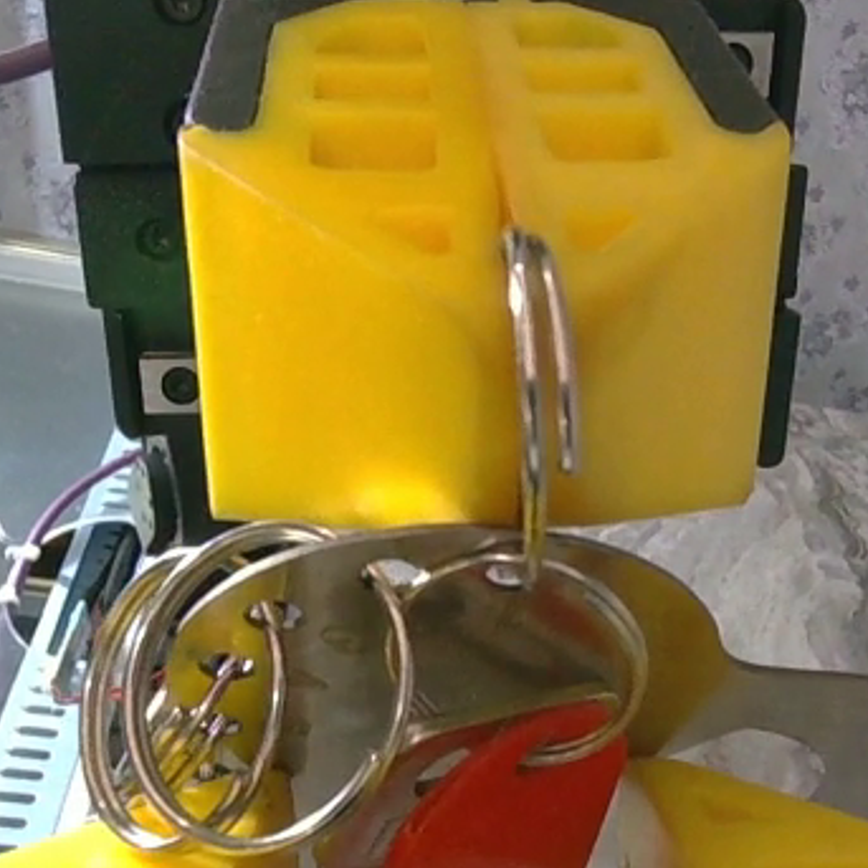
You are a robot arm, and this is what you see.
whats the distance gripper tips -> the keys at (497, 828)
In cm, please.
Approximately 0.8 cm.

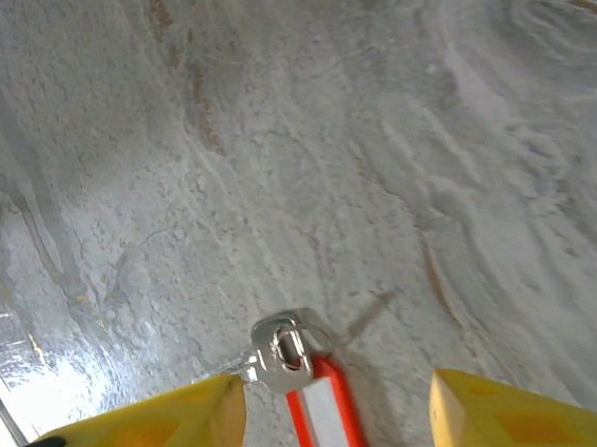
whats the distance gripper tips -> the red tag at (330, 426)
In cm, please.
Approximately 4.4 cm.

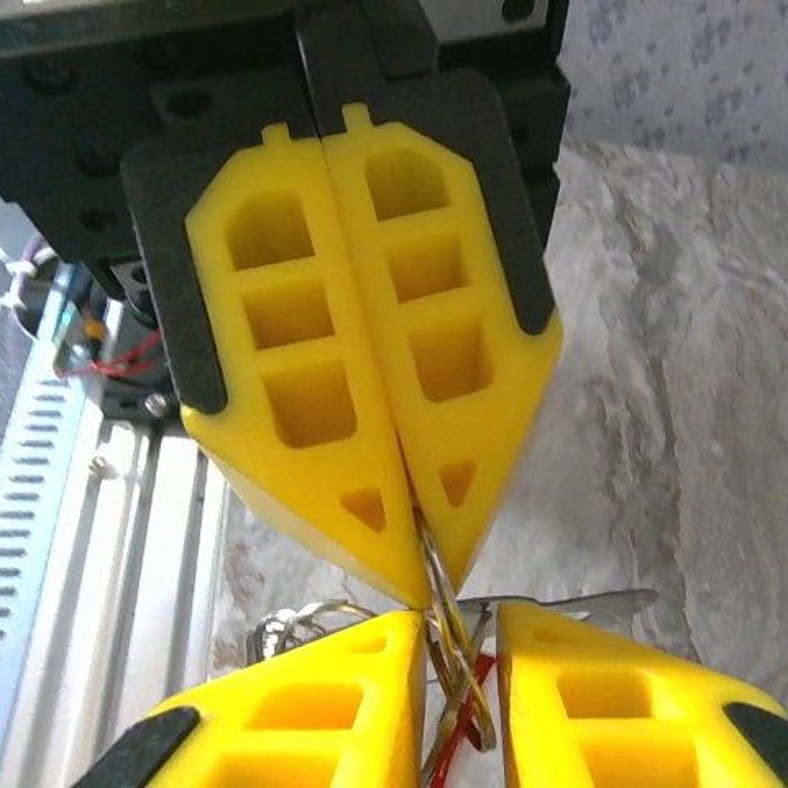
whats the distance gripper tips -> the silver key at (455, 645)
In cm, please.
Approximately 0.8 cm.

